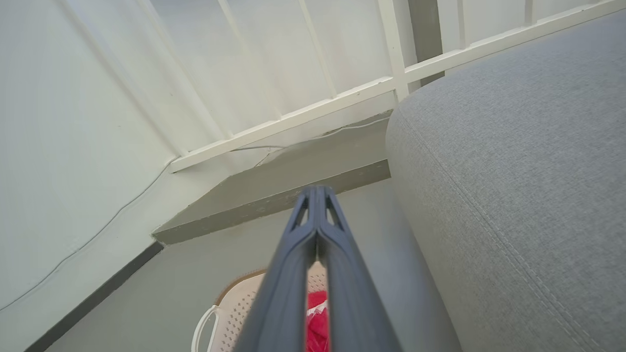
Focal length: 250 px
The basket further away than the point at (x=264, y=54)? no
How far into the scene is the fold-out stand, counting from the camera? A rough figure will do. not in frame
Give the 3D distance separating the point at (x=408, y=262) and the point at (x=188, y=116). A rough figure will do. about 89 centimeters
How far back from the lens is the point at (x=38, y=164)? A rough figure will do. about 68 centimeters
